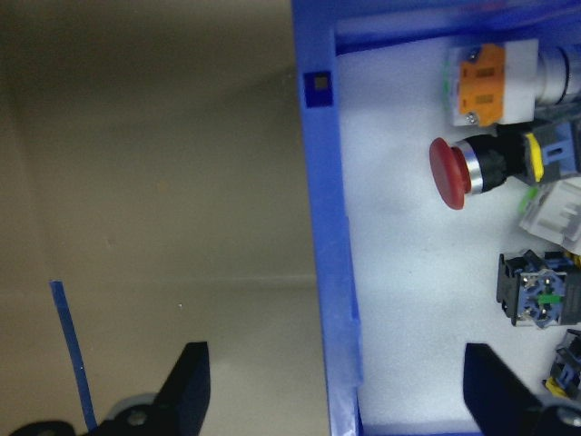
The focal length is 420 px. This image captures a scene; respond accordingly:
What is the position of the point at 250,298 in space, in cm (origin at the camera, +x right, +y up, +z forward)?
(-3.1, -5.7, 29.7)

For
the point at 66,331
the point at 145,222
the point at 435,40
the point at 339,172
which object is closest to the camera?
the point at 339,172

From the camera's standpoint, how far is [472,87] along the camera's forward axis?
19.0 centimetres

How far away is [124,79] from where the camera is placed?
0.255 metres

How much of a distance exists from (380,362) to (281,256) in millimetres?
97

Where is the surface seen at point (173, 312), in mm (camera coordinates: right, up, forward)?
(-87, -68, 304)

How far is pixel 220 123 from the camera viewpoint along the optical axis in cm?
26.0

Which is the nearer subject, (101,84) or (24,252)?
(101,84)

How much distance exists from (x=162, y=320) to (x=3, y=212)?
5.18 inches

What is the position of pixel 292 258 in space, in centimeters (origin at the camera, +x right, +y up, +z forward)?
(-0.1, -2.7, 28.6)

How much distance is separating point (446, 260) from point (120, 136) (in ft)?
0.712

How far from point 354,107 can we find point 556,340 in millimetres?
194

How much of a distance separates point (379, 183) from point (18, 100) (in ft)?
0.754

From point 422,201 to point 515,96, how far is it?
0.075 metres

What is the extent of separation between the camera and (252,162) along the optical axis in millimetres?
266

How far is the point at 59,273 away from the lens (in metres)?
0.299

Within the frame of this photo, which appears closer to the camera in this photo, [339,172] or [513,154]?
[339,172]

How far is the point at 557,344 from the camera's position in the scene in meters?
0.265

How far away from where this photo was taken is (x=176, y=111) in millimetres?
259

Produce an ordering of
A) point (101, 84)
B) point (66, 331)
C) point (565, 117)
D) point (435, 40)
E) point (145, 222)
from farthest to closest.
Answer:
point (66, 331) > point (145, 222) > point (101, 84) > point (435, 40) > point (565, 117)

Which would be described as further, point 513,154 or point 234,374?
point 234,374

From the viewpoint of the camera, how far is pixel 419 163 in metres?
0.236

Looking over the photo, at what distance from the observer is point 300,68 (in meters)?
0.122
